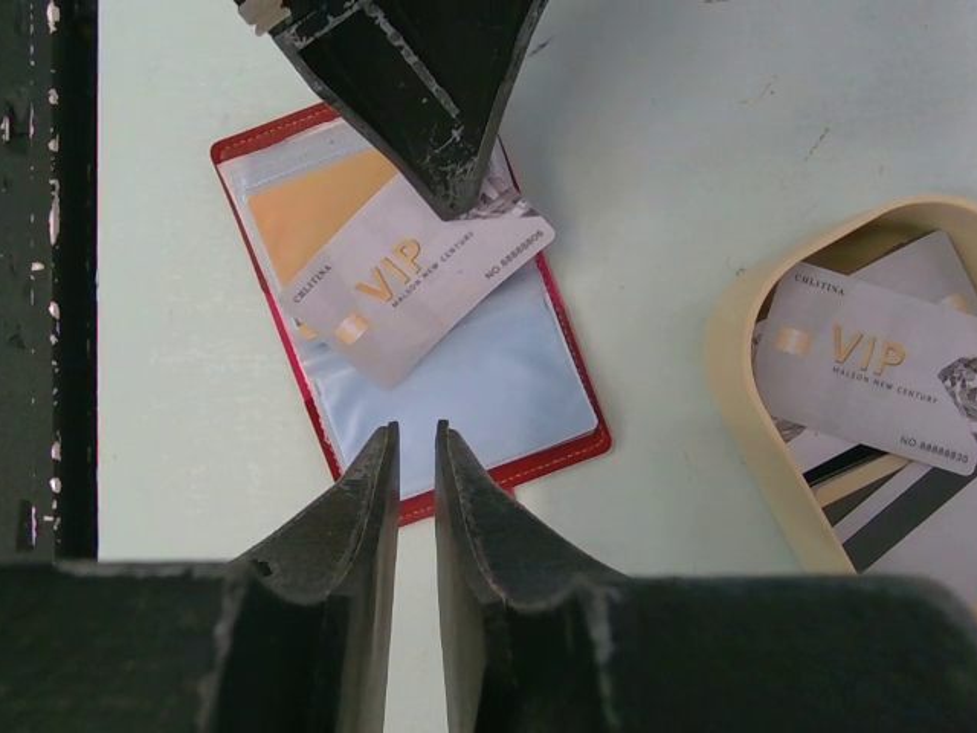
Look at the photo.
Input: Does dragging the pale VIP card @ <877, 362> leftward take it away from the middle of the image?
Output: no
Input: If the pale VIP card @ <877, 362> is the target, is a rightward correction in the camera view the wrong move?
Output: no
